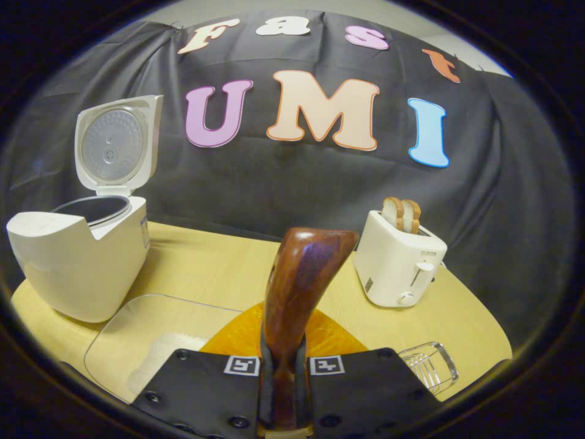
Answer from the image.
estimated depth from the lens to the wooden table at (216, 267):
0.396 meters
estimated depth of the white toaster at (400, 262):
0.293 meters
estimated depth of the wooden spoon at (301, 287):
0.071 meters
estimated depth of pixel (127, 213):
0.242 meters
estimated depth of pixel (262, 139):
0.587 meters
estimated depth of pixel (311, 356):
0.071 meters
